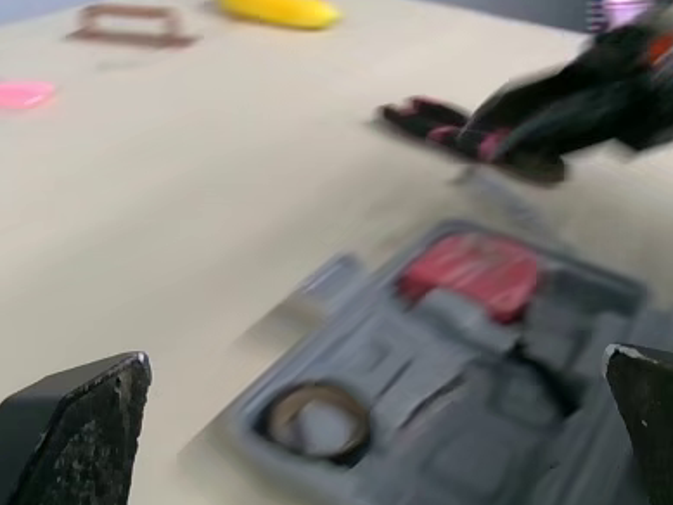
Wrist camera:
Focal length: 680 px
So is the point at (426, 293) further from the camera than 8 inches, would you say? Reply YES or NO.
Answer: YES
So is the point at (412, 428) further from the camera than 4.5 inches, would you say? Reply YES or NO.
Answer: YES
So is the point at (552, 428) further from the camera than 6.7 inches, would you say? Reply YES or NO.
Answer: YES
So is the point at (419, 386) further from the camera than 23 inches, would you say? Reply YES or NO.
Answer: NO
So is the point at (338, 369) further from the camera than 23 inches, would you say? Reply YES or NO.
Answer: NO
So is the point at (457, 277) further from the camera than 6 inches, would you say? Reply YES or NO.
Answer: YES
